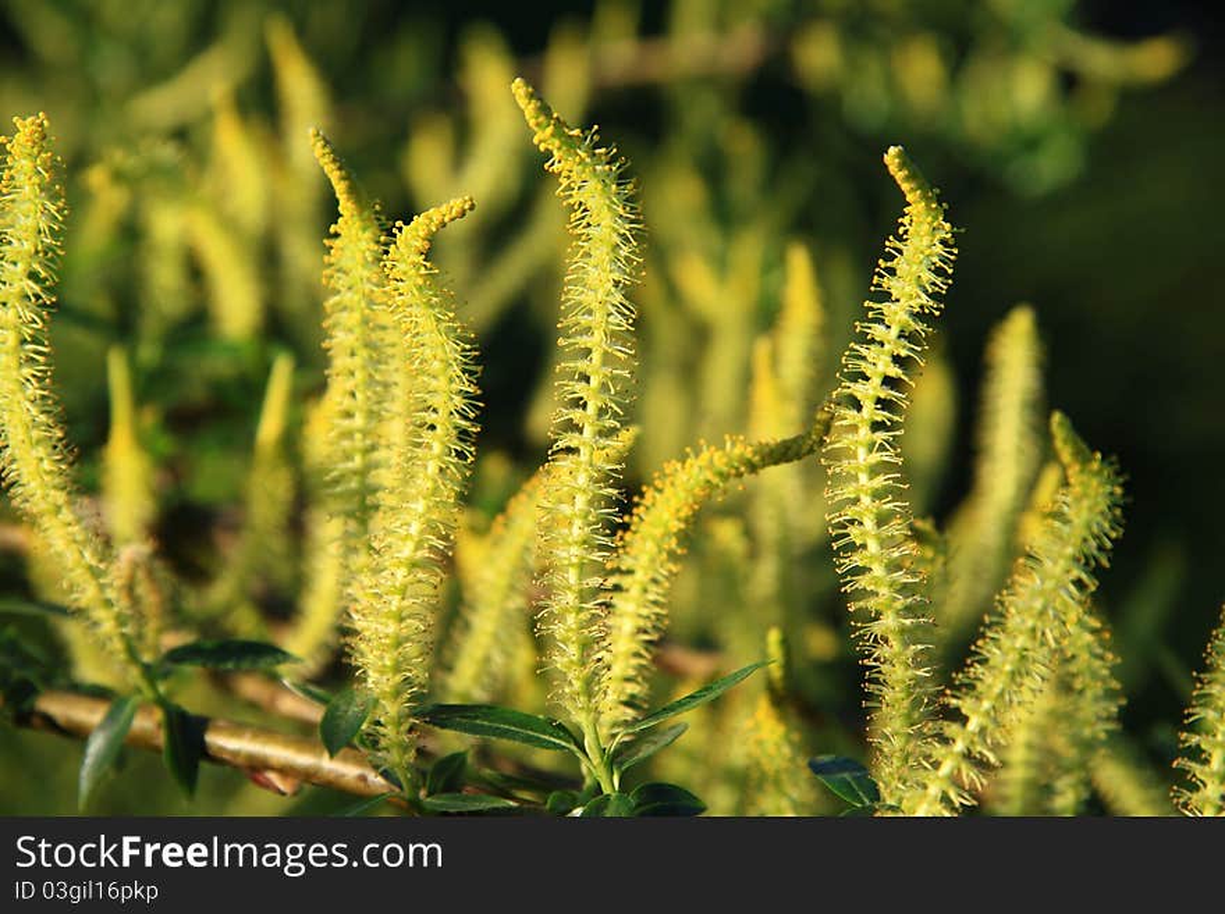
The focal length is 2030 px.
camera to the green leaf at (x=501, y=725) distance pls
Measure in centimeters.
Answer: about 16.9 cm
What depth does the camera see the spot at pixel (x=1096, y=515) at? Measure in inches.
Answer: about 6.5 in
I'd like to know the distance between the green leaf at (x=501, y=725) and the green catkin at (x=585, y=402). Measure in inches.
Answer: about 1.1 in
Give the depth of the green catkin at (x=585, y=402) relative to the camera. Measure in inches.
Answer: about 6.6 in
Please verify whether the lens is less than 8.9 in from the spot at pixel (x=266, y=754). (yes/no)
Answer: yes
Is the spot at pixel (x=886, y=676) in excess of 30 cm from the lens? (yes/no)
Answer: no
